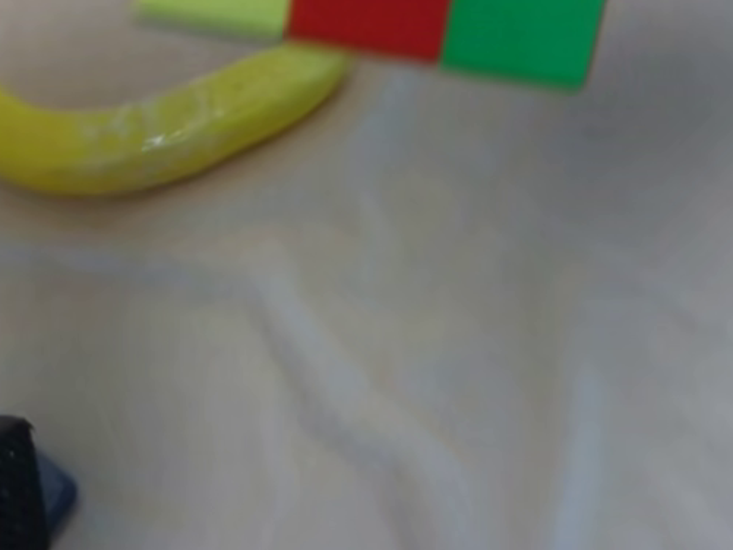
Of the spot at (173, 73) and the spot at (714, 271), the more remote from the camera is the spot at (173, 73).
Relative to the camera, the spot at (561, 193) sits at a depth of 383 mm.
The estimated depth of the spot at (346, 503) from the camera is 359 mm.
